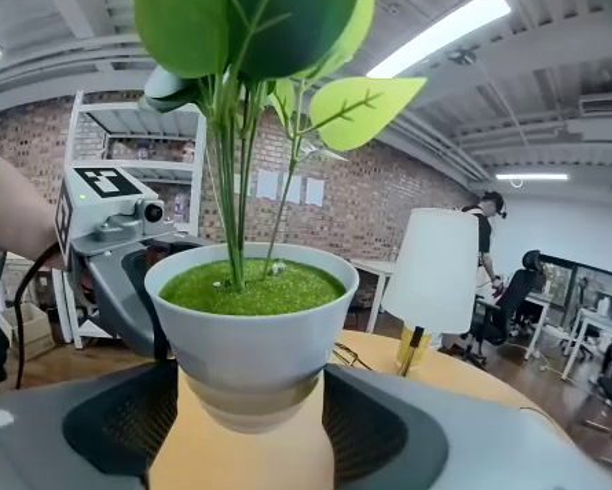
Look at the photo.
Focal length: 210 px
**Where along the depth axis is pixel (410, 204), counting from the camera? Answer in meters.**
3.161m

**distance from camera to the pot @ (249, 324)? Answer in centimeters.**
5.4cm

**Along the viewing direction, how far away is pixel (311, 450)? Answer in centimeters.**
24.4cm

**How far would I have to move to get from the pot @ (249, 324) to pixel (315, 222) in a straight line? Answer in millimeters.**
2454mm

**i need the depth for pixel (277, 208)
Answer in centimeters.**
225.7cm

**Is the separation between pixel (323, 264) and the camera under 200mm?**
yes

